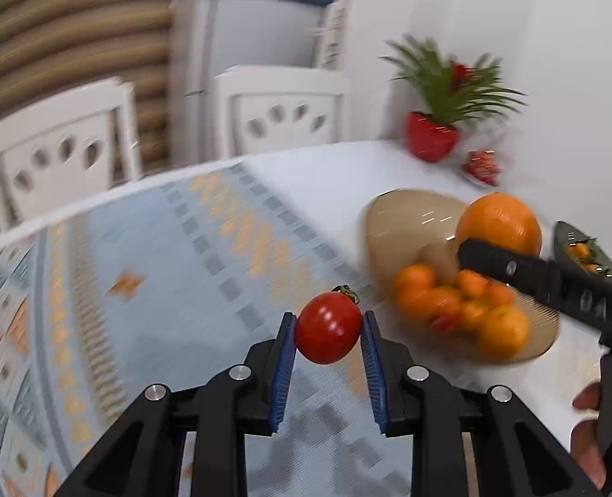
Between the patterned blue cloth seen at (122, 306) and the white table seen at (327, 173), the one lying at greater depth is the white table.
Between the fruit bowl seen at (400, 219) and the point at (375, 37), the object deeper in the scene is the point at (375, 37).
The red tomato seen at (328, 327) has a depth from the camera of 0.11 m.
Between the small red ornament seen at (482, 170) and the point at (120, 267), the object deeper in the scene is the small red ornament seen at (482, 170).
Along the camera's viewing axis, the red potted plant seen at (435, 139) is 0.62 m out.
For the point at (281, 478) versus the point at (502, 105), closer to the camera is the point at (281, 478).
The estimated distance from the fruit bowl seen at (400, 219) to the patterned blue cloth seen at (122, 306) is 0.34 m.
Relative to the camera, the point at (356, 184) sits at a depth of 0.50 m.
